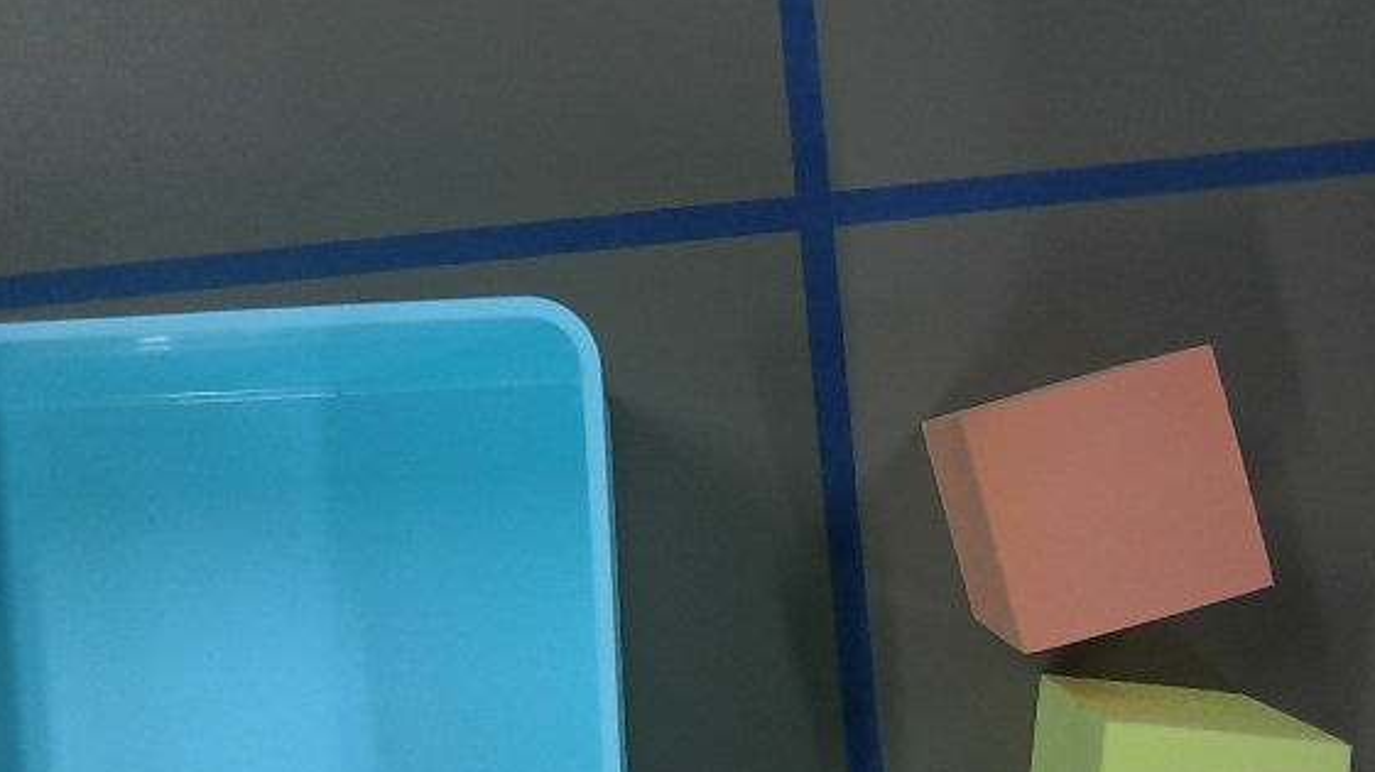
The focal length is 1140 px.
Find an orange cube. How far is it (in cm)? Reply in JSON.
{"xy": [1094, 491], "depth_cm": 27.4}
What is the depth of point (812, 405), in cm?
33.3
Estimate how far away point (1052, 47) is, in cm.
32.6
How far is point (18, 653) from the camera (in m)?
0.342
